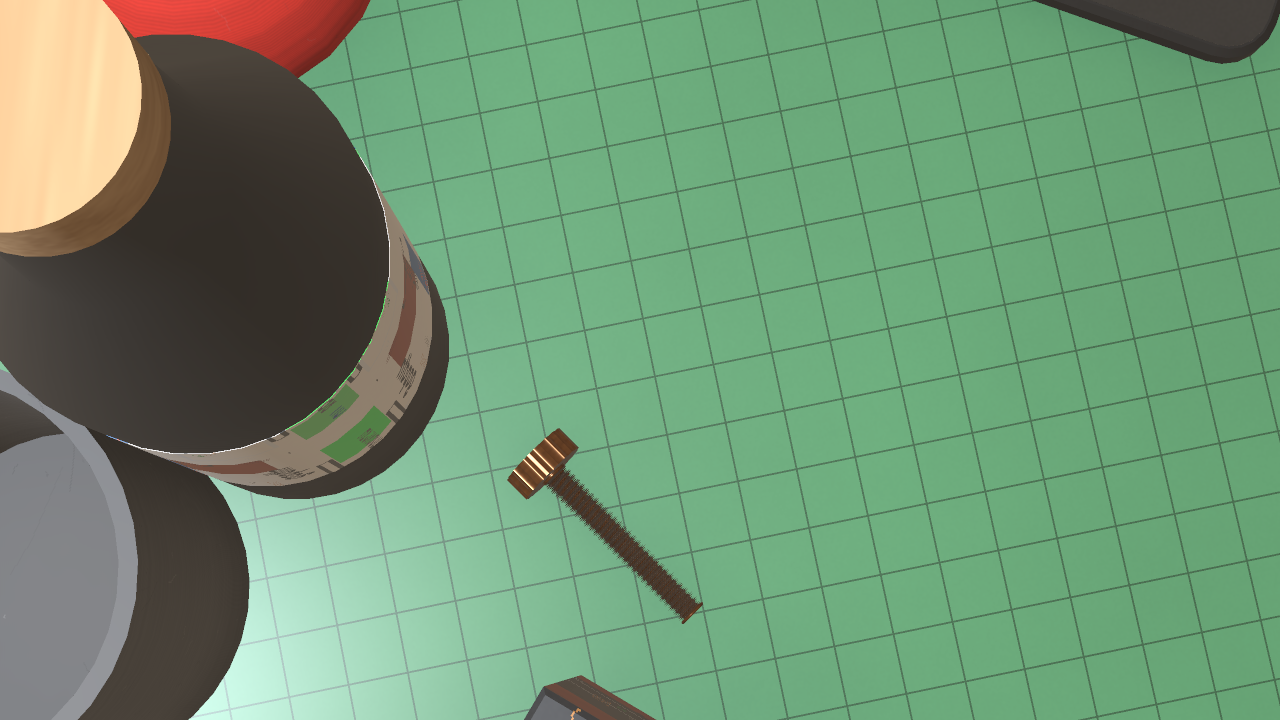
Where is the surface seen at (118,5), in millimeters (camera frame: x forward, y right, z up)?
(458, -94, 64)

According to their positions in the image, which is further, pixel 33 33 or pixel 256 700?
pixel 256 700

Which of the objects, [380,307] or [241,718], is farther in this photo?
[241,718]

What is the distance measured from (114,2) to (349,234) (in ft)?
0.389

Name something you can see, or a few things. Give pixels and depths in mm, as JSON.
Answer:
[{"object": "bottle", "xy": [204, 258], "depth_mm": 329}]

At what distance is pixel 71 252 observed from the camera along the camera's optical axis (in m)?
0.292

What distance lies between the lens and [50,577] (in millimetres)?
498

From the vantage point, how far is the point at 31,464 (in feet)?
1.642

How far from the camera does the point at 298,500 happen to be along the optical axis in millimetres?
503

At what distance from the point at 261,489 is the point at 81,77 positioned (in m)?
0.205

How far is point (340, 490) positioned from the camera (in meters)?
0.500

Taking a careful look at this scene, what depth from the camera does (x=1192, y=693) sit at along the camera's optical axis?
49.8 cm

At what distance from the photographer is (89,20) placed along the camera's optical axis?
0.278 metres

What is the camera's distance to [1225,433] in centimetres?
50.4

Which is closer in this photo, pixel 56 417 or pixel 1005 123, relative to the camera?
pixel 56 417

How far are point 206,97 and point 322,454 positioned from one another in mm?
111

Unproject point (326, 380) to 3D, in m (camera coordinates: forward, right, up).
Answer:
(0.377, -0.046, -0.003)
